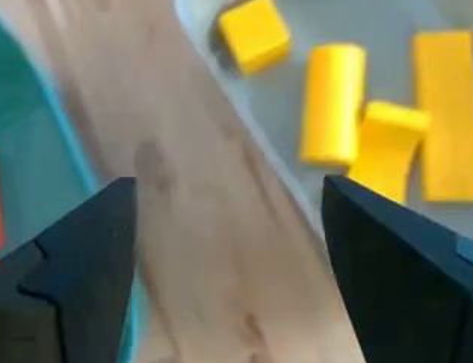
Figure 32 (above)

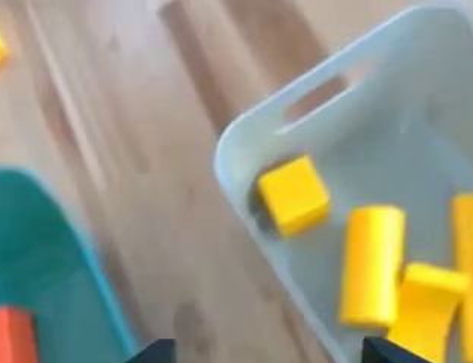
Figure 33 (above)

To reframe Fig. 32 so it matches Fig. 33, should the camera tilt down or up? Up
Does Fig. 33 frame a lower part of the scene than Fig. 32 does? No
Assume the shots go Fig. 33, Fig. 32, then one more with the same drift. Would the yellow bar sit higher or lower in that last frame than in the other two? Higher
